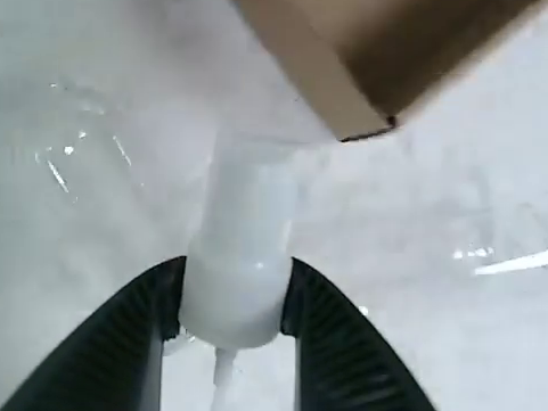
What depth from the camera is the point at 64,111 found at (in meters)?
0.20

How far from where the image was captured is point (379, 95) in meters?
0.22

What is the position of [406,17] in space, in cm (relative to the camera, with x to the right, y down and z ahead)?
(5.5, -7.8, 22.0)

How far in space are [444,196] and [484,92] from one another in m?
0.05

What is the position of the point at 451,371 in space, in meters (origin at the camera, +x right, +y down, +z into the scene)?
(0.079, 0.074, 0.230)

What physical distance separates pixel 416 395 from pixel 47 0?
188 millimetres

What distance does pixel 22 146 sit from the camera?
0.20 meters

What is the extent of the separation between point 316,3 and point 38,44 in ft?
0.36

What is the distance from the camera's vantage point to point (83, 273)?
201mm

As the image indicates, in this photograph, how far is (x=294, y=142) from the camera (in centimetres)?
21.4

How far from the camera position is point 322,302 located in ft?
0.39

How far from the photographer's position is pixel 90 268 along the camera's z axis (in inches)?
7.92

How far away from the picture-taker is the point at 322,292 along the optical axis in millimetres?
121

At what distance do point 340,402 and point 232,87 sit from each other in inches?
5.82

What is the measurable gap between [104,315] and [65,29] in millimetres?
135

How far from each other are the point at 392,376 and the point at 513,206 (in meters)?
0.17

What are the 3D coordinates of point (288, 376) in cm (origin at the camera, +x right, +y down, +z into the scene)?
(0.6, 7.3, 21.7)

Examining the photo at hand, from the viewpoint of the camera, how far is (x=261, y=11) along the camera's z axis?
0.19 m
